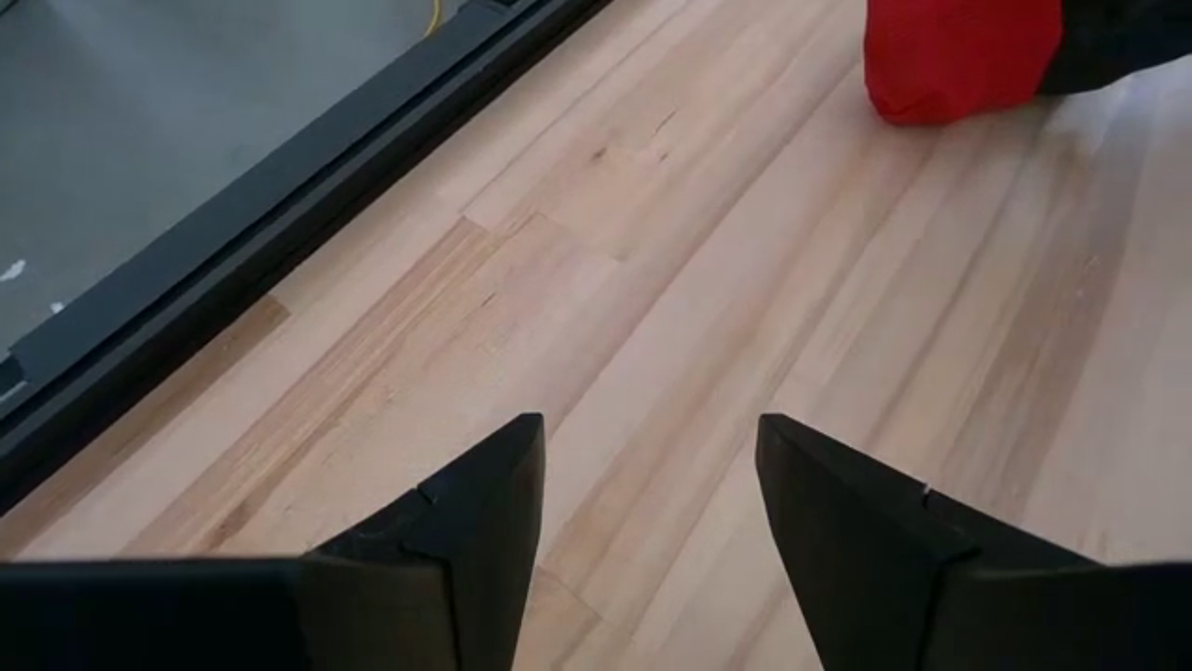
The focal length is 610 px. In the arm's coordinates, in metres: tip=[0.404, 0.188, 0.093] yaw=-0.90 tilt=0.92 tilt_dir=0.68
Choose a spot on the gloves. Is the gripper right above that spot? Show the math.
Gloves: pixel (960, 54)
Where the gripper would land: (639, 568)
Gap right in the image ≈ 0.138 m
Gap up in the image ≈ 0.189 m
Image right, in the arm's axes = (cos(yaw), sin(yaw)) = (cos(-0.90), sin(-0.90)) = (0.622, -0.783)
Image up, in the arm's axes = (-sin(yaw), cos(yaw)) = (0.783, 0.622)
Move = gap right × image right + gap up × image up = 0.138 × (0.622, -0.783) + 0.189 × (0.783, 0.622) = (0.234, 0.010) m
Target = tip + move = (0.404, 0.188) + (0.234, 0.010) = (0.638, 0.198) m
Length of the move = √(0.234² + 0.010²) = 0.234 m
Lined up (within 0.02 m)? 0.234 ≥ 0.02, so no
